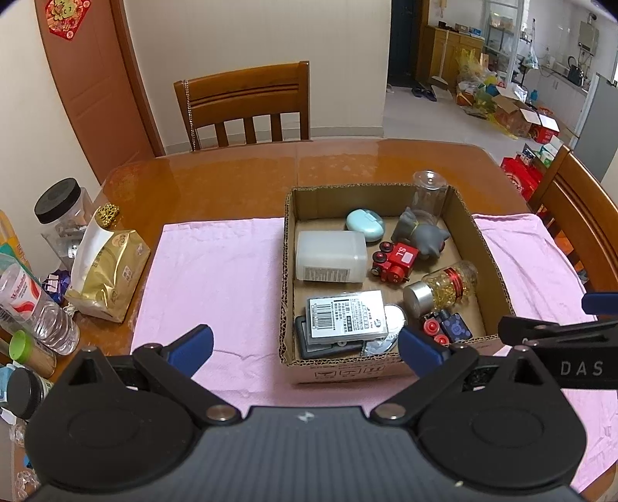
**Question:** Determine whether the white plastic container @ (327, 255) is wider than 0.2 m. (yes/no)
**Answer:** no

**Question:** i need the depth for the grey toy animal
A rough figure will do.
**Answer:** I'd say 0.35 m.

